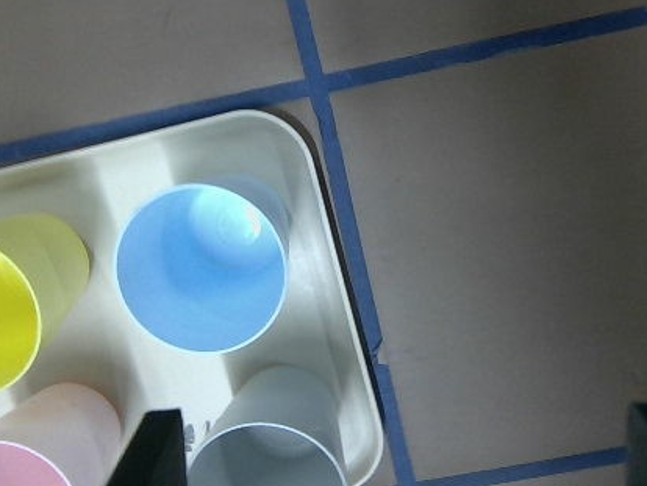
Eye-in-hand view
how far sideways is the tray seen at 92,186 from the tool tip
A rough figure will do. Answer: 151 mm left
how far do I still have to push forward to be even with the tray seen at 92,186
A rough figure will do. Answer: 236 mm
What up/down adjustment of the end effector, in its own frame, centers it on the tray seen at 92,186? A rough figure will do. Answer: 17 mm up
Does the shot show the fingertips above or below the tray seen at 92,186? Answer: below
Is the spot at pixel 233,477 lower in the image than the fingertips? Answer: yes
